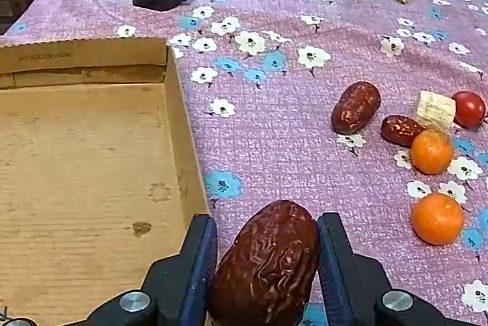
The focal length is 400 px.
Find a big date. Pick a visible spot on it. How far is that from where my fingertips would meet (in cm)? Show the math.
Where the fingertips would meet: at (264, 226), depth ≈ 13.1 cm
Big date: at (264, 278), depth ≈ 9.6 cm
Forward = object depth - fingertip depth = 9.6 - 13.1 = -3.5 cm
Right of the fingertips ≈ 0.0 cm
Down from the fingertips ≈ 0.5 cm
Straight-line distance = sqrt(forward^2 + right^2 + down^2) = sqrt((-3.5)^2 + 0.0^2 + 0.5^2) = 3.5 cm
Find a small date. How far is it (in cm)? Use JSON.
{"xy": [358, 103], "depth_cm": 28.8}
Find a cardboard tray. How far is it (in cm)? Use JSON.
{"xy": [32, 177], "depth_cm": 22.1}
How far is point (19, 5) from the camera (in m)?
1.111
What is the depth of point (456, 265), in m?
0.217
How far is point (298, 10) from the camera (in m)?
0.432
